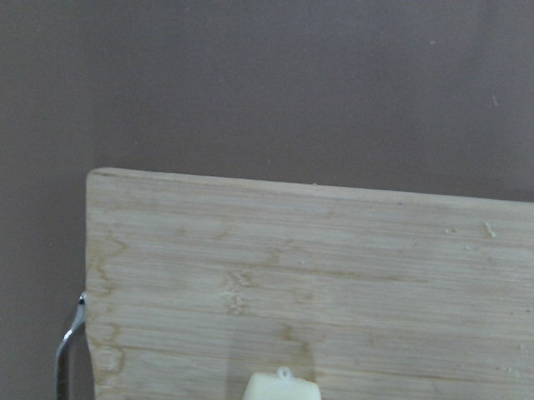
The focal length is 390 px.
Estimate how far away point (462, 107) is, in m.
0.184
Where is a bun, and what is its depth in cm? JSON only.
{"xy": [279, 388], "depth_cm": 17.6}
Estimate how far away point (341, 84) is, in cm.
18.4
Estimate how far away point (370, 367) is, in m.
0.181
